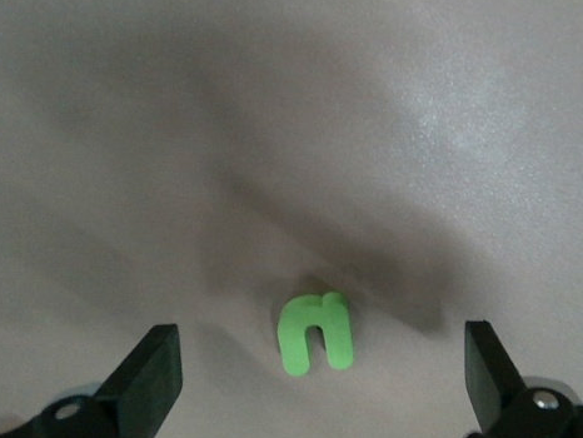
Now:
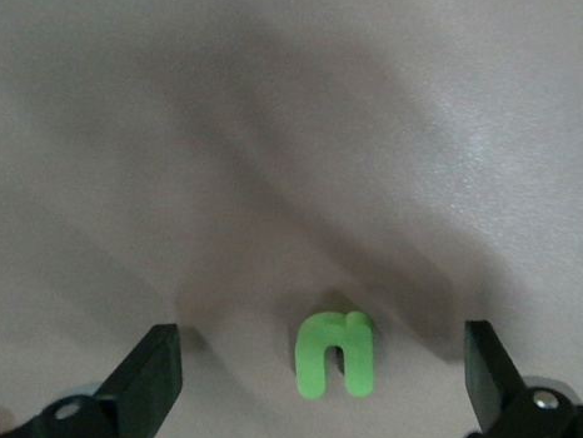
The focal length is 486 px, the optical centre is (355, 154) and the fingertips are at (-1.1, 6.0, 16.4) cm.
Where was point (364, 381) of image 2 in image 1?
[345, 355]
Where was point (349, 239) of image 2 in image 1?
[320, 224]
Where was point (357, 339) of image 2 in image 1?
[334, 318]
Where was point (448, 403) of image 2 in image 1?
[427, 367]
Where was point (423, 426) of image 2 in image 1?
[405, 390]
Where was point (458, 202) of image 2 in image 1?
[423, 184]
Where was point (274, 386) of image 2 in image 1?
[261, 364]
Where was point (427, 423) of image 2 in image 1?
[409, 387]
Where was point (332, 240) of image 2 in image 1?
[306, 224]
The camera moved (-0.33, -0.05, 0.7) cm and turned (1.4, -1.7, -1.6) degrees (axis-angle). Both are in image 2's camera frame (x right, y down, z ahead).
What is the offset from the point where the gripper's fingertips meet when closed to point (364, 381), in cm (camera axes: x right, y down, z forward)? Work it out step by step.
Match in image 1: (345, 355)
Lens distortion: small
With the camera's turn undone = (345, 355) rotated by (-1.4, 1.7, 1.6) degrees = (354, 369)
Disparity in y = 369 - 381 = -12 px
Pixels from centre = 369 - 154 = 215 px
Depth = (focal length * move down - pixels from centre * move ahead) / disparity = (486 * (-0.05) - 215 * 0.7) / (-12) = (-24.3 - 150.5) / (-12) = -174.8 / (-12) = 14.6 cm
Right of the camera = (x - centre x) * depth / focal length = (364 - 355) * 14.6 / 486 = 0.3 cm
Down from the camera = (y - centre y) * depth / focal length = (381 - 154) * 14.6 / 486 = 6.8 cm
Offset = (right, down, depth) - fingertips = (0.3, 6.8, 14.6) - (-1.1, 6.0, 16.4) = (1.4, 0.8, -1.8) cm
Is that point where the fingertips would close? yes
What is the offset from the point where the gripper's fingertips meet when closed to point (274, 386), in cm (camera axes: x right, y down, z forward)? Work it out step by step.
Match in image 1: (261, 364)
Lens distortion: small, but the shift is too small to rely on once the turn is undone
Depth by eye ~ 15.2 cm
Right of the camera = (x - centre x) * depth / focal length = (274 - 355) * 15.2 / 486 = -2.5 cm
Down from the camera = (y - centre y) * depth / focal length = (386 - 154) * 15.2 / 486 = 7.3 cm
Offset = (right, down, depth) - fingertips = (-2.5, 7.3, 15.2) - (-1.1, 6.0, 16.4) = (-1.4, 1.3, -1.2) cm
Is that point where the fingertips would close? maybe
